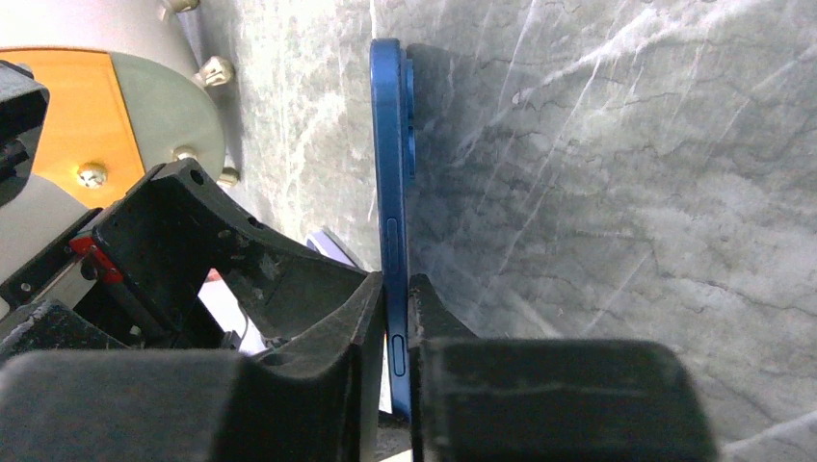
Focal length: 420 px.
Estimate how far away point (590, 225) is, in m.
0.11
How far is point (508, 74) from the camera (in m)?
0.12
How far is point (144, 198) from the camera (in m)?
0.17
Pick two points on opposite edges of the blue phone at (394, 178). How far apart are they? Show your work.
Real span ≈ 12.1 cm
Edge pixels: (390, 38), (401, 414)
Apparent span = √((401 − 390)² + (414 − 38)²) = 376 px
